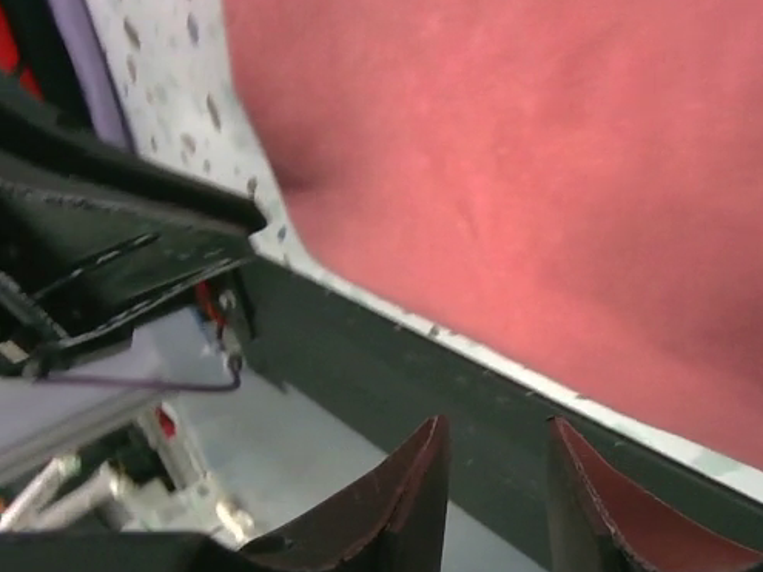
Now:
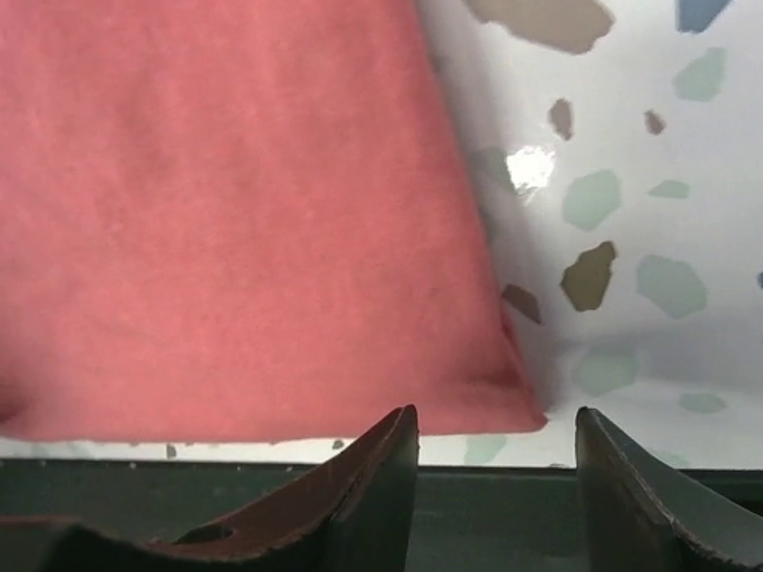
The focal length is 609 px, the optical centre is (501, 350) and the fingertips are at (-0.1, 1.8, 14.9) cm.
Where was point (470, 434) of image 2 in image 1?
[714, 453]
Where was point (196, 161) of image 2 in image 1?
[612, 125]
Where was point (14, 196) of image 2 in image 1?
[424, 89]
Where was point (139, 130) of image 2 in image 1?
[572, 80]
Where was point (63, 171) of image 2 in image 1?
[481, 87]
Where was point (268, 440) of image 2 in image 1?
[525, 364]
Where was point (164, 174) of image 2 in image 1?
[573, 124]
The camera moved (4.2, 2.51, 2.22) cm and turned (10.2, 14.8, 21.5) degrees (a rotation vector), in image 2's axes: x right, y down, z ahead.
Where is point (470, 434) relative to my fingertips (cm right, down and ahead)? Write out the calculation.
Match in image 1: (714, 453)
Lens distortion: small
Without the rotation = (714, 453) rotated by (-10.2, -14.8, -21.5) degrees = (598, 501)
Shift in x = 598 - 470 = 128 px
Pixels from centre = 598 - 501 = 97 px
Depth = (focal length * move right - pixels from centre * move ahead) / shift = (609 * 4.2 - 97 * 2.22) / 128 = (2557.8 - 215.34) / 128 = 2342.46 / 128 = 18.3 cm
Right of the camera = (x - centre x) * depth / focal length = (470 - 501) * 18.3 / 609 = -0.9 cm
Down from the camera = (y - centre y) * depth / focal length = (434 - 350) * 18.3 / 609 = 2.5 cm
Offset = (right, down, depth) - fingertips = (-0.9, 2.5, 18.3) - (-0.1, 1.8, 14.9) = (-0.8, 0.7, 3.4) cm
Is that point where the fingertips would close? no
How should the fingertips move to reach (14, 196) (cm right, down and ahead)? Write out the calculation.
Match in image 1: (424, 89)
Lens distortion: small
Without the rotation = (424, 89) rotated by (-10.2, -14.8, -21.5) degrees = (191, 268)
Shift in x = 191 - 14 = 177 px
Pixels from centre = 191 - 501 = -310 px
Depth = (focal length * move right - pixels from centre * move ahead) / shift = (609 * 4.2 - (-310) * 2.22) / 177 = (2557.8 - (-688.2)) / 177 = 3246 / 177 = 18.3 cm
Right of the camera: about -14.8 cm
Down from the camera: about -4.7 cm
Offset = (right, down, depth) - fingertips = (-14.8, -4.7, 18.3) - (-0.1, 1.8, 14.9) = (-14.7, -6.5, 3.4) cm
Is that point where the fingertips would close? no
